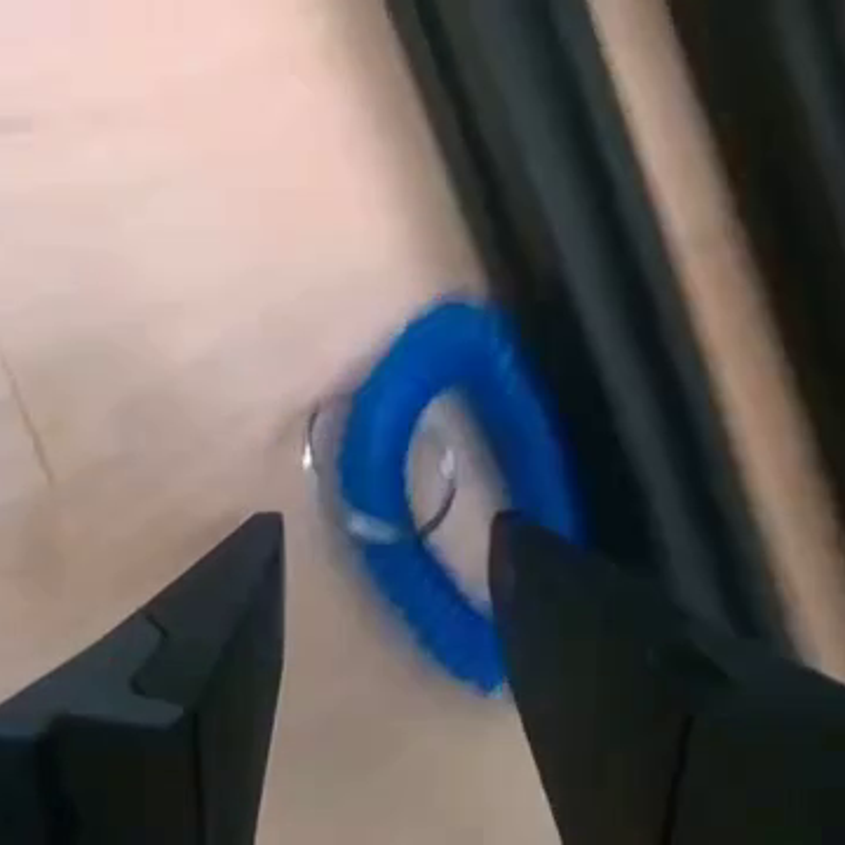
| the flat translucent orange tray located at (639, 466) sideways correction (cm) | Not in view. |
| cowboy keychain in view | False. |
| side offset from the gripper to the single blue keychain located at (487, 447) (cm) | right: 1.2 |
